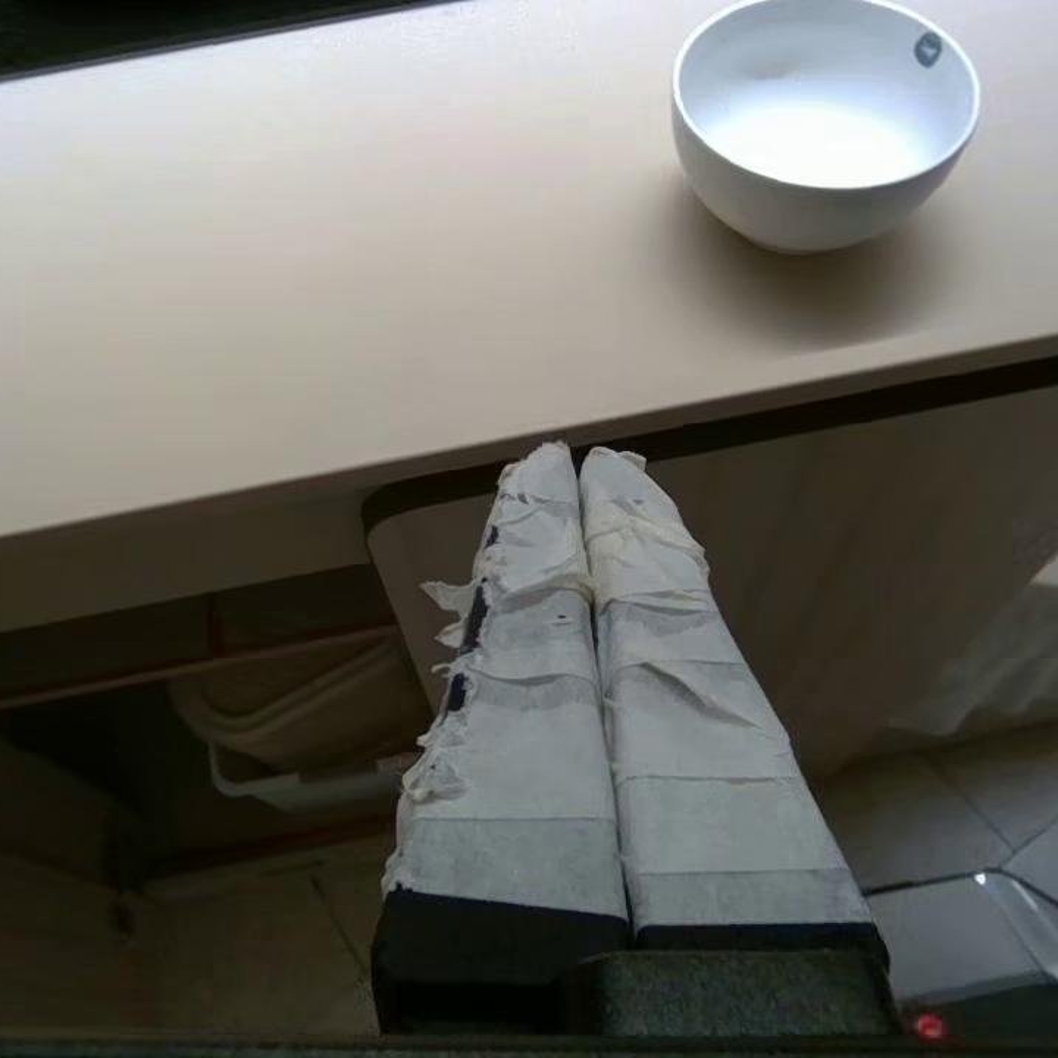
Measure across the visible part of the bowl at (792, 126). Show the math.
Physical span ~ 11.1 cm
Edge pixels: (675, 126), (974, 126)
Span in pixels = 974 - 675 = 299 px
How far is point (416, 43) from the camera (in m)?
0.468
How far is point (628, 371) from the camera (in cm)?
37.6
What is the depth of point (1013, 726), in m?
1.161
